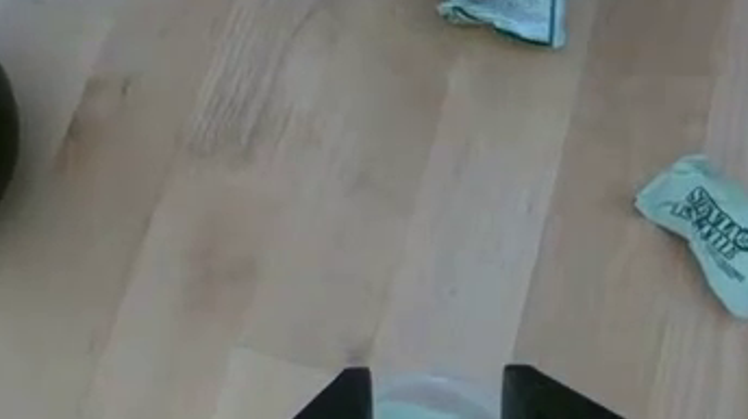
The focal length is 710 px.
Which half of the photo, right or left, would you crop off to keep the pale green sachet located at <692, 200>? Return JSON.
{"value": "left"}
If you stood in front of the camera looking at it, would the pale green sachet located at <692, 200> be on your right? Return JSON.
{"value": "no"}
